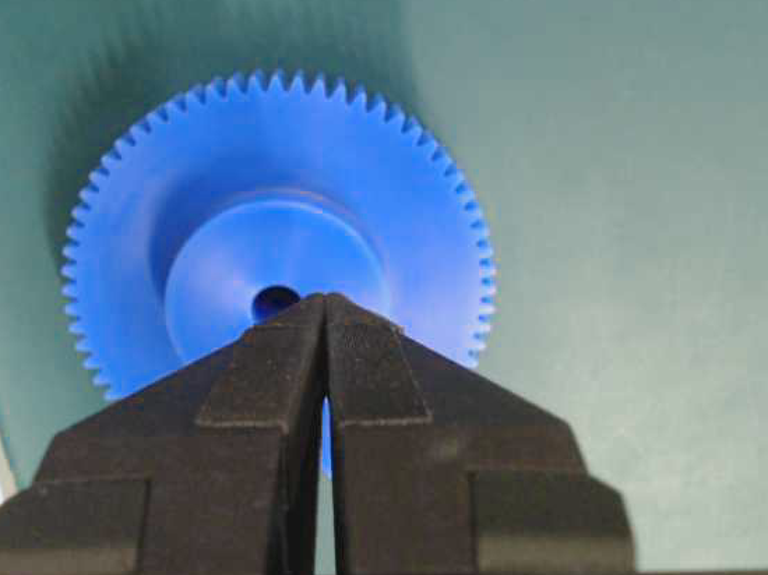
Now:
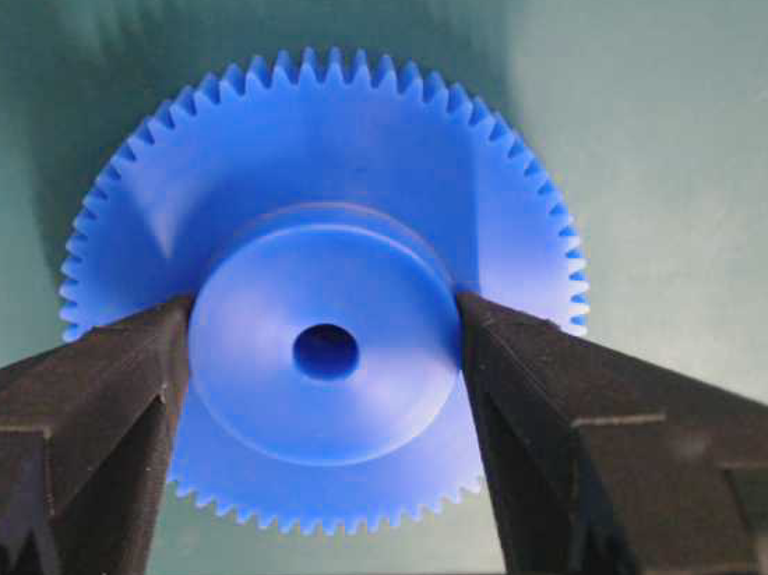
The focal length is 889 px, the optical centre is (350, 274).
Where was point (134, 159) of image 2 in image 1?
[120, 158]
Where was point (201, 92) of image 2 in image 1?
[172, 103]
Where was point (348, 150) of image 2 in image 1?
[287, 144]
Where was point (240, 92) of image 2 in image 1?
[204, 102]
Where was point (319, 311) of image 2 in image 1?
[272, 275]
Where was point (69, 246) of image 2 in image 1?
[69, 232]
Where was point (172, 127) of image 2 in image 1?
[148, 131]
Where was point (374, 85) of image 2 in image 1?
[307, 93]
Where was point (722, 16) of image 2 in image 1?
[587, 35]
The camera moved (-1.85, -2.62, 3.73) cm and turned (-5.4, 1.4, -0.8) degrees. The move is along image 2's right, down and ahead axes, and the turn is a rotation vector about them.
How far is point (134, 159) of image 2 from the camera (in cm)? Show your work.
Match in image 1: (120, 158)
Lens distortion: small
Without the rotation = (120, 158) rotated by (5.4, -1.4, 0.8) degrees = (95, 67)
Parallax in y = 67 - 159 = -92 px
Pixels from centre = 67 - 274 = -207 px
Depth = (focal length * move down - pixels from centre * move ahead) / parallax = (889 * (-2.62) - (-207) * 3.73) / (-92) = (-2329.18 - (-772.11)) / (-92) = -1557.07 / (-92) = 16.9 cm
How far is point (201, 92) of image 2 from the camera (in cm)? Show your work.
Match in image 1: (172, 103)
Lens distortion: small
Without the rotation = (172, 103) rotated by (5.4, -1.4, 0.8) degrees = (148, 10)
Parallax in y = 10 - 92 = -82 px
Pixels from centre = 10 - 274 = -264 px
Depth = (focal length * move down - pixels from centre * move ahead) / parallax = (889 * (-2.62) - (-264) * 3.73) / (-82) = (-2329.18 - (-984.72)) / (-82) = -1344.46 / (-82) = 16.4 cm
